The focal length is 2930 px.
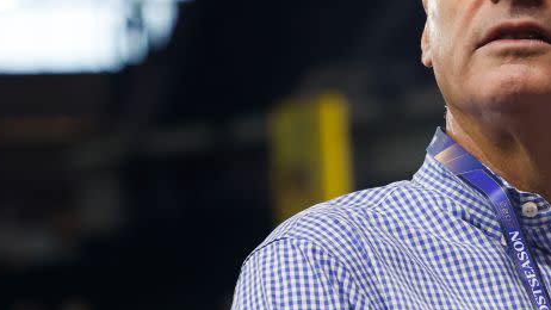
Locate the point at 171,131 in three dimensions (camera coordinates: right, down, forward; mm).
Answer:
(-677, -151, 19101)

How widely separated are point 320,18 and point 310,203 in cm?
849

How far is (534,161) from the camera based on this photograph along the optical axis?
2665 mm

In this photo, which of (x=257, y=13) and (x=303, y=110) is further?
(x=257, y=13)

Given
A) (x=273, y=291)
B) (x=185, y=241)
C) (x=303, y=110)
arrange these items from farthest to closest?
1. (x=185, y=241)
2. (x=303, y=110)
3. (x=273, y=291)

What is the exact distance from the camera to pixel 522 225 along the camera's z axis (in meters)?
2.53

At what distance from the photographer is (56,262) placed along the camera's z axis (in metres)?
18.7

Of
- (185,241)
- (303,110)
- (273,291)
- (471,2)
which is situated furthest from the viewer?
(185,241)

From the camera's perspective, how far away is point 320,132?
10759mm

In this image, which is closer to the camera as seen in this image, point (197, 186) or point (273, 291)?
point (273, 291)

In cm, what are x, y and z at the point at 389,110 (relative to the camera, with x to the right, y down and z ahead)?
(72, -28, 1850)

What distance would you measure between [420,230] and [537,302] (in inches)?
5.1

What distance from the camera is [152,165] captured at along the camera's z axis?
19.1 meters

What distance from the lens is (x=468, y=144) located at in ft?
8.94

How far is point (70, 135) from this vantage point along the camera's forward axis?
19157 millimetres

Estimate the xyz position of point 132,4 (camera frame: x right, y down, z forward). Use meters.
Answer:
(-0.92, -0.97, 18.92)

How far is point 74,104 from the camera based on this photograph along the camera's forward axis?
1873cm

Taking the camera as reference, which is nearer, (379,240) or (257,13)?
(379,240)

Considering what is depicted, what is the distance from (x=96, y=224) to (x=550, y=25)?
16478mm

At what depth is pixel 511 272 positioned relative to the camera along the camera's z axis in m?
2.45

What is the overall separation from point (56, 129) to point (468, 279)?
1668 cm

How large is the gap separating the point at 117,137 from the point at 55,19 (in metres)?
1.11

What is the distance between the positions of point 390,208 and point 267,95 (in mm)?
16622
